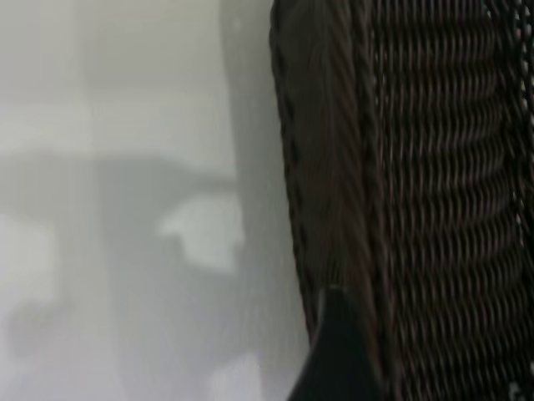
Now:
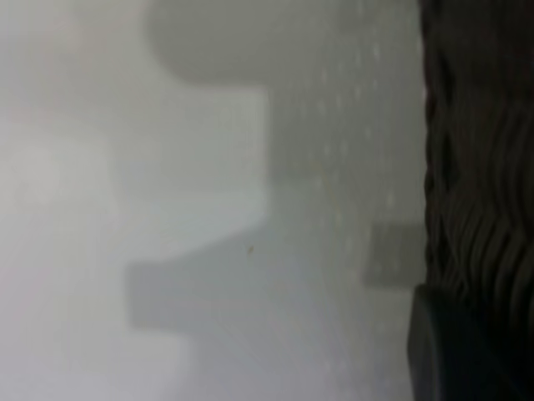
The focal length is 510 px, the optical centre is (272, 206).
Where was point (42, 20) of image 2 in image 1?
[75, 69]
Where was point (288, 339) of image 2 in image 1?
[224, 279]
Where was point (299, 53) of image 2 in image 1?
[229, 98]
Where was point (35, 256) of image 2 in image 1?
[53, 220]
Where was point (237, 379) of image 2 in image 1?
[190, 309]
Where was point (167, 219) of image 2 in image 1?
[146, 195]
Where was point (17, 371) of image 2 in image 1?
[28, 309]
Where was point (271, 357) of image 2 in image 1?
[213, 292]
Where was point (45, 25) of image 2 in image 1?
[76, 72]
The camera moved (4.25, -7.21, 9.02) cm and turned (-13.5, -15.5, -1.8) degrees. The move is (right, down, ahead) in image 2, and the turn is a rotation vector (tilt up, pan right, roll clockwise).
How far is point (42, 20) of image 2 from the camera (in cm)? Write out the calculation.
Match in image 1: (75, 69)
Lens distortion: small
Corrected for the turn = (75, 69) rotated by (13.5, 15.5, 1.8) degrees = (218, -62)
Disparity in x = 218 − 42 = 176 px
Pixels from centre = 218 − 272 = -54 px
Depth = (focal length × move right − pixels from centre × move ahead) / disparity = (510 × 4.25 − (-54) × 9.02) / 176 = (2167.5 − (-487.08)) / 176 = 2654.58 / 176 = 15.1 cm
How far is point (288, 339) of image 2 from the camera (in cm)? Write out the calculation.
Match in image 1: (224, 279)
Lens distortion: small
Corrected for the turn = (224, 279) rotated by (13.5, 15.5, 1.8) degrees = (363, 158)
Disparity in y = 158 − 339 = -181 px
Pixels from centre = 158 − 206 = -48 px
Depth = (focal length × move down − pixels from centre × move ahead) / disparity = (510 × (-7.21) − (-48) × 9.02) / (-181) = (-3677.1 − (-432.96)) / (-181) = -3244.14 / (-181) = 17.9 cm
